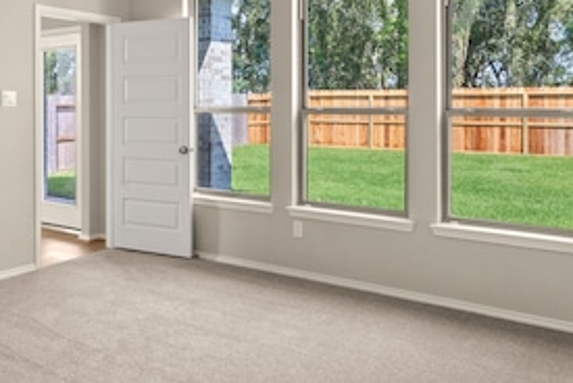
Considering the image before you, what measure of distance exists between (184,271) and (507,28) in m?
2.80

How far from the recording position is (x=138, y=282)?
14.7ft

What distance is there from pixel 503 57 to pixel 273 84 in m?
1.61

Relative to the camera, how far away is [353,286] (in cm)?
451

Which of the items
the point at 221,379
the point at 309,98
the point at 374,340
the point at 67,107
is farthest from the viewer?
the point at 67,107

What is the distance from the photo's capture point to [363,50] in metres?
4.38

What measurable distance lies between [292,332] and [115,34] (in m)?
3.00

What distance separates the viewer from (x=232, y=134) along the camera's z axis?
16.7ft

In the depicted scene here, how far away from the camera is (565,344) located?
3.64 metres

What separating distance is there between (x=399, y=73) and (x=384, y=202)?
90cm

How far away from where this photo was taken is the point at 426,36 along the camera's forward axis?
4025 millimetres

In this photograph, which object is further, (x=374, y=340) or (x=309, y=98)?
(x=309, y=98)

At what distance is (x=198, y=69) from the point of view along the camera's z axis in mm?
5167

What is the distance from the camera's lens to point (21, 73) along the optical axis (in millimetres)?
4411

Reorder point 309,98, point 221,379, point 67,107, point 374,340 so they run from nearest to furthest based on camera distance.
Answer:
point 221,379
point 374,340
point 309,98
point 67,107

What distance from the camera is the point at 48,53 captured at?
20.0 ft

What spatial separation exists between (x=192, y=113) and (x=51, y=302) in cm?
192

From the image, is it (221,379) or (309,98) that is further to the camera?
(309,98)

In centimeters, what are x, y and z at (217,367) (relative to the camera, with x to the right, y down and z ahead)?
(-35, 83, 314)

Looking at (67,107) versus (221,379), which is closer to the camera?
(221,379)

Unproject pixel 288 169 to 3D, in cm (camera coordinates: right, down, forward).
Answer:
(0, -18, 472)

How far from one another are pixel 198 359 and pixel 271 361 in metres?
0.36

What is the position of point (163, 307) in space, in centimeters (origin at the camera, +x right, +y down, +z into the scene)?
(-78, 71, 397)
